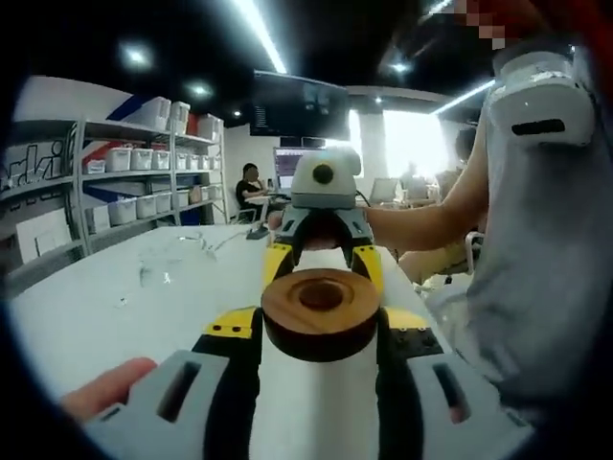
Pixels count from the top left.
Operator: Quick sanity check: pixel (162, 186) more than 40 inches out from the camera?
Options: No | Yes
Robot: Yes
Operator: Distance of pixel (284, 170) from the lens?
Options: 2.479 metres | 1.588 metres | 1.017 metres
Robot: 1.017 metres
